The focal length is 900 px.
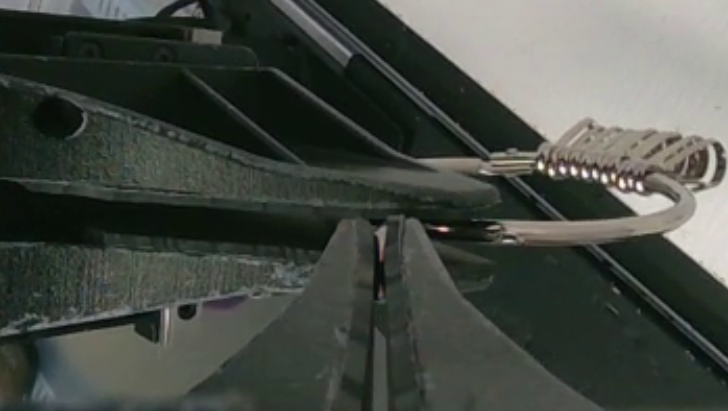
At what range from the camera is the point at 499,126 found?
0.467 m

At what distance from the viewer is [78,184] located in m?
0.168

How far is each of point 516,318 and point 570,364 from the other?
3.6cm

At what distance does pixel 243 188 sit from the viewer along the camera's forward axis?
16.8 centimetres

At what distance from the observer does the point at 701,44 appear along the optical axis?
38.5 centimetres

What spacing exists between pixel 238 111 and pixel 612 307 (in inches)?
10.94

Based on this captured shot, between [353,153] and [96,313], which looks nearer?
[96,313]

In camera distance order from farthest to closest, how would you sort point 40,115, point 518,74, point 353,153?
point 518,74 > point 353,153 > point 40,115

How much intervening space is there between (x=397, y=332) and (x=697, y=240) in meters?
0.337

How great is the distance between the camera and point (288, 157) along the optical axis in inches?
7.09

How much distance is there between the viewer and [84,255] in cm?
17.0

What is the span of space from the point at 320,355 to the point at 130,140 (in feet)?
0.298

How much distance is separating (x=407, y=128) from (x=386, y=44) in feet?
0.163

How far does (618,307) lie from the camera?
0.437m

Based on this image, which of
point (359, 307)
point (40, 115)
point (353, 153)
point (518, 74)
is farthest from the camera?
point (518, 74)

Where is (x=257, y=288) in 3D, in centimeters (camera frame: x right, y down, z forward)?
(-2.0, 1.5, 17.1)

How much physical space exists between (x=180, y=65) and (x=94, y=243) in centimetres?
5.3

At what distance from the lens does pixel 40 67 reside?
18.4 cm

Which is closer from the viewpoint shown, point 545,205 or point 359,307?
point 359,307

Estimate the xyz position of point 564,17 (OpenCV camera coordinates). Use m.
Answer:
(0.097, -0.091, 0.429)

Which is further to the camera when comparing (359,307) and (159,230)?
(159,230)

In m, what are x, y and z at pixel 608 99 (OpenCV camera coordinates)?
(0.116, -0.051, 0.420)

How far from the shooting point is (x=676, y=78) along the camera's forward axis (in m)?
0.395
